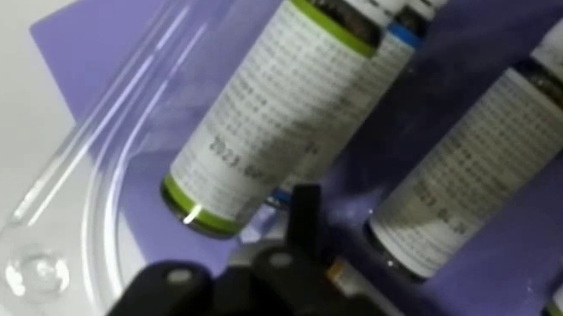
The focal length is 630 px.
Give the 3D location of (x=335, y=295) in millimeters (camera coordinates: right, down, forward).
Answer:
(9, 23, 104)

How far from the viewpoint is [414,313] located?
0.186m

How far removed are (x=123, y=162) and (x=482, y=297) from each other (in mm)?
118

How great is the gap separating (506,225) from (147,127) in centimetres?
11.2

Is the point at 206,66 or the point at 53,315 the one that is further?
the point at 53,315

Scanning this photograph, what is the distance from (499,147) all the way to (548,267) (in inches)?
1.92

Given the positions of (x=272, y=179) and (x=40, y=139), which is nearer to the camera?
(x=272, y=179)

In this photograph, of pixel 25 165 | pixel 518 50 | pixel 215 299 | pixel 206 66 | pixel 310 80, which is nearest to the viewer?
pixel 215 299

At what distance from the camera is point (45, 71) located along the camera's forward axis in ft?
0.666

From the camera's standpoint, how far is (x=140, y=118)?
19.8 cm

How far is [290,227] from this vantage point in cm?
13.8

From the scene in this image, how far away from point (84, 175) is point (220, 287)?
0.332 ft

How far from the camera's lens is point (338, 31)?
0.138 metres

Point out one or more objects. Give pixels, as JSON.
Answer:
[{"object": "clear plastic bowl", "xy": [84, 199]}]

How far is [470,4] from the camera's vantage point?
0.166m

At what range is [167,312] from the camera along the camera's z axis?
0.346ft

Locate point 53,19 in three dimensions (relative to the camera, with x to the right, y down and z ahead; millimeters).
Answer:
(-70, -43, 199)

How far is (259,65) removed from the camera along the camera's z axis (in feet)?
0.482
